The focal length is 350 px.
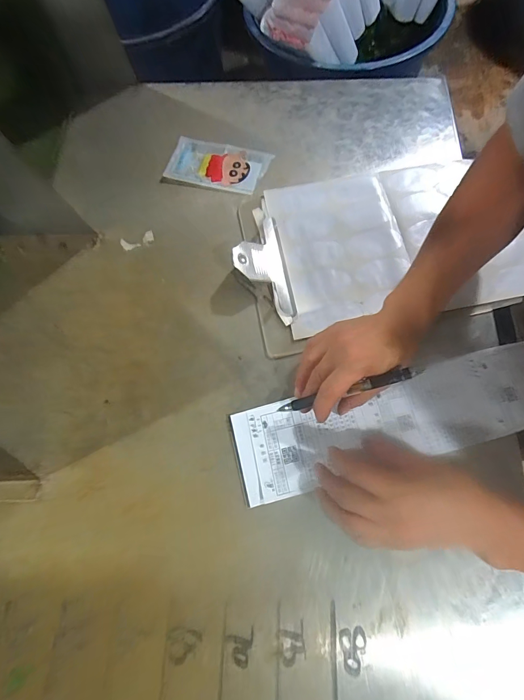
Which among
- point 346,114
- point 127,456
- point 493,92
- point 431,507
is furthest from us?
point 493,92

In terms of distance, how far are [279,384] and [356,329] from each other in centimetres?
11.3

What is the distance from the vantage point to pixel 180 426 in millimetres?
405

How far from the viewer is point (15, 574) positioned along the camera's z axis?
385mm

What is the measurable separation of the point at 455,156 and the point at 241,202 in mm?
309

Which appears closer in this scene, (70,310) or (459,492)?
(459,492)

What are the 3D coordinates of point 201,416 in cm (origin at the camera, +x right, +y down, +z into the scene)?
(-6.3, 7.0, 40.5)

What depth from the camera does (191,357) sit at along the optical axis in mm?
433

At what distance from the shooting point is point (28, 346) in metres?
0.455

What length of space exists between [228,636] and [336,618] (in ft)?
0.325

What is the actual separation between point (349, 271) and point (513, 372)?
0.735ft

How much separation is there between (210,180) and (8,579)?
1.640ft

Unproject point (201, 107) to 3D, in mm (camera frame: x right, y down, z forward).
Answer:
(-92, -384, 540)

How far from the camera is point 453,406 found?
0.370 meters

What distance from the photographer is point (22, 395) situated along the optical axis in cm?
44.1

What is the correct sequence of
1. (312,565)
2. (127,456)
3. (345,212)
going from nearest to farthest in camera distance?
(312,565)
(127,456)
(345,212)

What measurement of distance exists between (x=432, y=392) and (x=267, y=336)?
0.196 metres

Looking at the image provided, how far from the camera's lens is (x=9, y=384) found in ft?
1.470

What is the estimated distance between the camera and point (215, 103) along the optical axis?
1.770 feet

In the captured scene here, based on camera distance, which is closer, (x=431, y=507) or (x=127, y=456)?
(x=431, y=507)

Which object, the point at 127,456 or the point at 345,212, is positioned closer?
the point at 127,456

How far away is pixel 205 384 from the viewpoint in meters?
0.420

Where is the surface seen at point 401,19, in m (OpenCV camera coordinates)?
(0.455, -1.075, 1.026)
